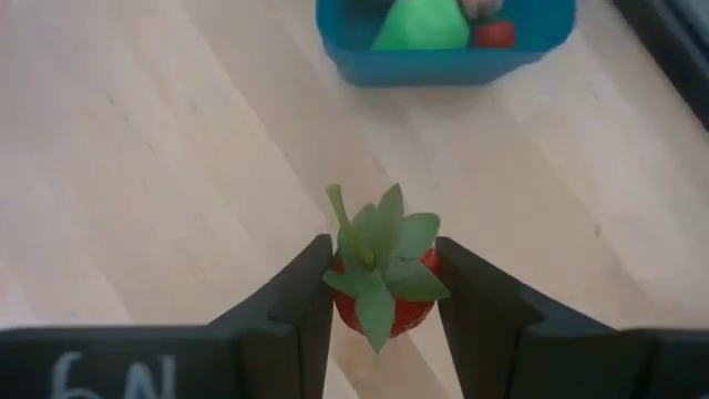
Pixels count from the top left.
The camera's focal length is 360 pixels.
Query: I'd like the distance from the camera to the tupperware @ x=444, y=61.
Result: 18.8 centimetres
Query: Does the green leafy cap @ x=381, y=290 lie beyond 15 centimetres of the camera? Answer yes or no.
Result: No
Query: What is the distance between the camera and the spot at pixel x=481, y=379?
Result: 7.9 centimetres
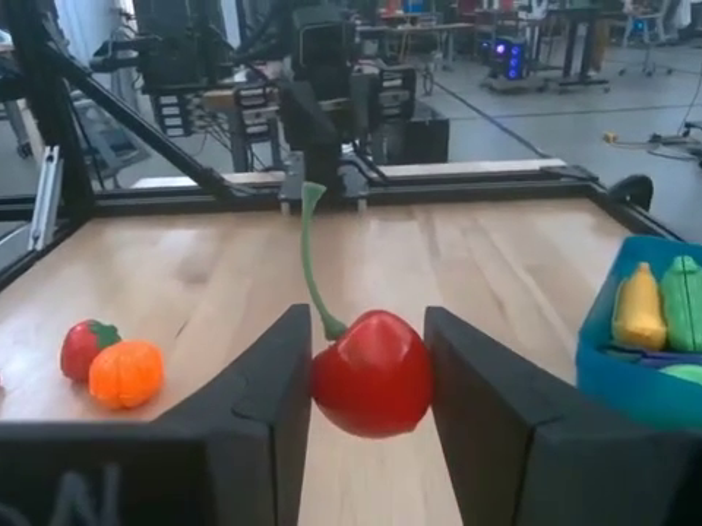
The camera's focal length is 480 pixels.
Query: I'd like the distance from the camera to the spot at pixel x=563, y=180.
Result: 69.6 centimetres
Query: Does the spot at pixel x=631, y=62 lie beyond 210 centimetres of the camera? Answer yes or no.
Result: Yes
Query: What is the distance between the camera and the spot at pixel x=655, y=222?
Result: 55.3 centimetres
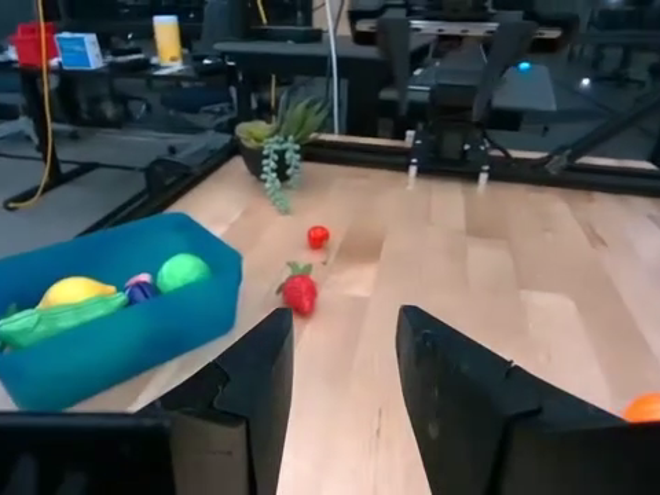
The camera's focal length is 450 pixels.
Query: I'd like the distance from the camera to the small red fruit @ x=318, y=237.
Result: 49.2 centimetres
Query: Does the spot at pixel x=517, y=29 lie beyond 50 centimetres of the camera? Answer yes or no.
Result: No
Query: What is the distance between the camera and the spot at pixel x=303, y=424?
Result: 29.1 centimetres
